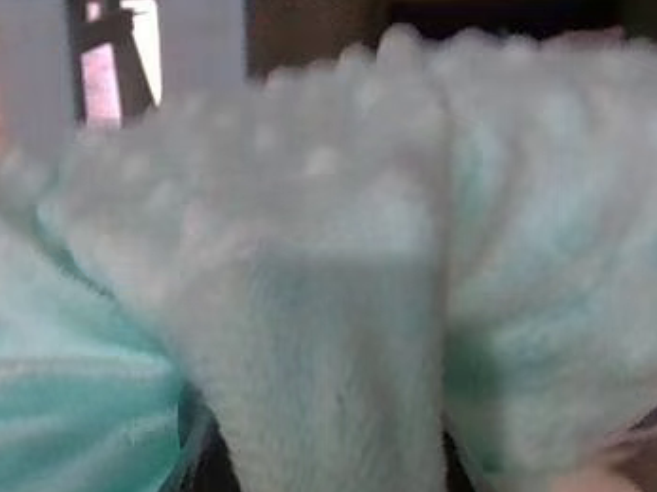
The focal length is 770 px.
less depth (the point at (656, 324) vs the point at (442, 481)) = The point at (442, 481)
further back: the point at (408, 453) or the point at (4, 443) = The point at (4, 443)
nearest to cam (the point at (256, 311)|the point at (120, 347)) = The point at (256, 311)
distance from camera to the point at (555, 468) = 12 cm
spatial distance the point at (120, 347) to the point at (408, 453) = 5 cm
